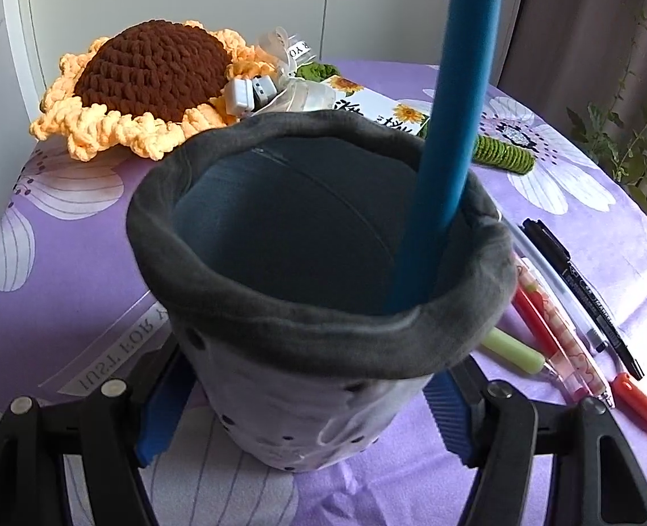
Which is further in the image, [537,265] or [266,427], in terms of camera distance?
[537,265]

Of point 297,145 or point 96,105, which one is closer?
point 297,145

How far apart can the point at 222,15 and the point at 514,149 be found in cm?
50.0

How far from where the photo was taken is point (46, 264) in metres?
0.155

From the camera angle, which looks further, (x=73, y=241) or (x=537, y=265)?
(x=537, y=265)

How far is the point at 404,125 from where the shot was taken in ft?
0.779

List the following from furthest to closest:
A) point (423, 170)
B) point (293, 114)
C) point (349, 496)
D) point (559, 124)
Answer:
1. point (559, 124)
2. point (349, 496)
3. point (293, 114)
4. point (423, 170)

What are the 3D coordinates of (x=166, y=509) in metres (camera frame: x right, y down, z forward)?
(-0.056, 0.093, 0.095)

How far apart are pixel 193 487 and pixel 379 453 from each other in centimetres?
7.1

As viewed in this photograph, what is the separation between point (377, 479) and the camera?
0.114m

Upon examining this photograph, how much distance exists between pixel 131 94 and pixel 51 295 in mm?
139

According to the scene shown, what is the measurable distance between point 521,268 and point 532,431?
12.4 centimetres

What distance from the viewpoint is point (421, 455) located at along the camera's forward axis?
0.121 meters

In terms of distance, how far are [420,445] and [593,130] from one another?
651 mm

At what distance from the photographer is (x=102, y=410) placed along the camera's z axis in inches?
2.54

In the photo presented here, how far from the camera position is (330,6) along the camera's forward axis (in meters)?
0.511

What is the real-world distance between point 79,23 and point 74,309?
0.528 m

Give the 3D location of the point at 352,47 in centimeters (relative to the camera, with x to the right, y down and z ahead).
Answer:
(6.1, -42.3, 59.3)

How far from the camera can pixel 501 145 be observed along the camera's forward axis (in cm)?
25.7

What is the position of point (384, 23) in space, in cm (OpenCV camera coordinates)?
(12.7, -47.5, 57.2)

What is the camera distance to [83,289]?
0.151m

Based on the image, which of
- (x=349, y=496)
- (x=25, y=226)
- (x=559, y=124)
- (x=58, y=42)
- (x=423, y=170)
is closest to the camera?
(x=423, y=170)

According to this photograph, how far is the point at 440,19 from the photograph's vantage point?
1.957 ft
